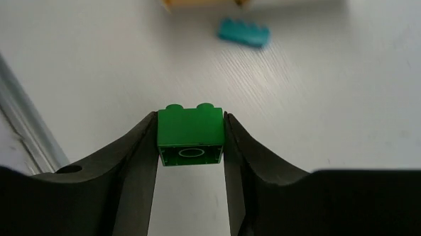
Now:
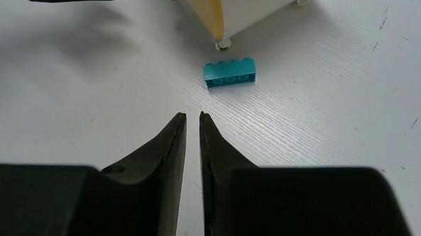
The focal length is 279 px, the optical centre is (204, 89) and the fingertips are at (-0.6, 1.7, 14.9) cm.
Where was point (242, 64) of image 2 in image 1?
[257, 31]
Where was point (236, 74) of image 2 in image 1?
[247, 38]
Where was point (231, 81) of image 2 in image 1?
[240, 42]
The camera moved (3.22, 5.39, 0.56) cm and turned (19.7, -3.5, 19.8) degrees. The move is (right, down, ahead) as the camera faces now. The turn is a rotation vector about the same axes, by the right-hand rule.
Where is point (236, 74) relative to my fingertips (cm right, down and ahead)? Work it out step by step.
In image 1: (247, 38)
Lens distortion: small
With the camera's turn undone = (247, 38) rotated by (-19.7, 3.5, -19.8) degrees = (260, 118)
Shift in y = 118 - 74 = 44 px
Pixels from centre = 118 - 89 = 29 px
Depth = (focal length * move down - pixels from centre * move ahead) / shift = (279 * 5.39 - 29 * 0.56) / 44 = (1503.81 - 16.24) / 44 = 1487.57 / 44 = 33.8 cm
Right of the camera = (x - centre x) * depth / focal length = (236 - 204) * 33.8 / 279 = 3.9 cm
Down from the camera = (y - centre y) * depth / focal length = (74 - 89) * 33.8 / 279 = -1.8 cm
Offset = (right, down, depth) - fingertips = (3.9, -1.8, 33.8) - (-0.6, 1.7, 14.9) = (4.5, -3.5, 18.9) cm
Between the fingers? no
